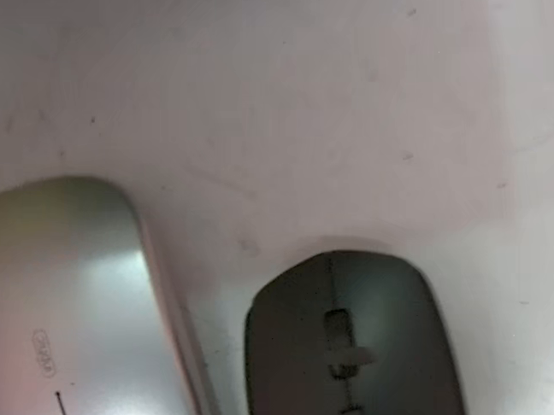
Q: For this image, determine the depth of the silver mouse seen at (x=86, y=386).
A: About 16.8 cm from the camera.
Q: hey which is further back, the spot at (x=399, y=28) or the spot at (x=22, y=63)
A: It's the spot at (x=22, y=63).
Q: So how far is the silver mouse seen at (x=86, y=386) from the spot at (x=311, y=126)?
A: They're about 8.7 cm apart.
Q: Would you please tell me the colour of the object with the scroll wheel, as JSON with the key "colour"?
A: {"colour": "dark grey"}
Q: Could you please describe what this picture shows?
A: A dark computer mouse and a smooth, silvery object with rounded corners rest on a pale surface with small marks on it, both partly cut off by the edges of the photo.
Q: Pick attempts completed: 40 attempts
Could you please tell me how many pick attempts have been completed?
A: 40 pick attempts have been completed.
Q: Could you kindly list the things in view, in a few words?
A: Dark mouse, silvery rounded object, pale surface
